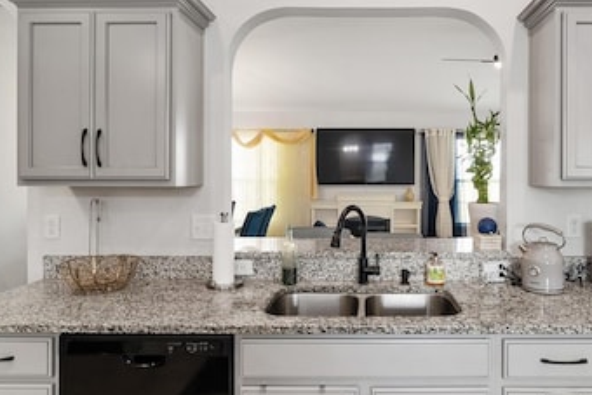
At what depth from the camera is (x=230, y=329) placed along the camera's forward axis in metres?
1.90

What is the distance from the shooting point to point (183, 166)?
7.89 feet

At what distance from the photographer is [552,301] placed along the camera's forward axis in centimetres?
206

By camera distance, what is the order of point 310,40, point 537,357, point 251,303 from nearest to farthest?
point 537,357 < point 251,303 < point 310,40

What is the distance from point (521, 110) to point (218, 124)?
1.42 m

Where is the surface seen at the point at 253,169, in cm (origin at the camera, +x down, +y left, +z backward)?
(-49, 69, -955)

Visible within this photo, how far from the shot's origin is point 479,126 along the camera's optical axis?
116 inches

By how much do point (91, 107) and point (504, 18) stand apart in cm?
184

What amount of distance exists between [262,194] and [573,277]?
7433 mm

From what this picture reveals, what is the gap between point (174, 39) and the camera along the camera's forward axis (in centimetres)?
231

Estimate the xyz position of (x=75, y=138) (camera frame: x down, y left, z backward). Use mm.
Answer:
(-245, 880, -2360)

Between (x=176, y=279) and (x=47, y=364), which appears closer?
(x=47, y=364)

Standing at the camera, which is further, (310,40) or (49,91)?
(310,40)

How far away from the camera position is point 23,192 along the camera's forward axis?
4929 mm

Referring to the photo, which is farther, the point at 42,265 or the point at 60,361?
the point at 42,265

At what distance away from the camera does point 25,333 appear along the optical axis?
2028mm

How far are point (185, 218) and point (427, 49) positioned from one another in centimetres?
388

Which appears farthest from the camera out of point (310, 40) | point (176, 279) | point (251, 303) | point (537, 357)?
point (310, 40)

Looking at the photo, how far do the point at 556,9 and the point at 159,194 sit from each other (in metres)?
1.92

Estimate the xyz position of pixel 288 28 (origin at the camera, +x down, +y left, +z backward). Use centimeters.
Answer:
(-156, 6, -504)

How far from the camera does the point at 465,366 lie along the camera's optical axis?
1.83m

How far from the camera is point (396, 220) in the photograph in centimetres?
915

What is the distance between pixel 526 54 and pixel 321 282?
55.8 inches
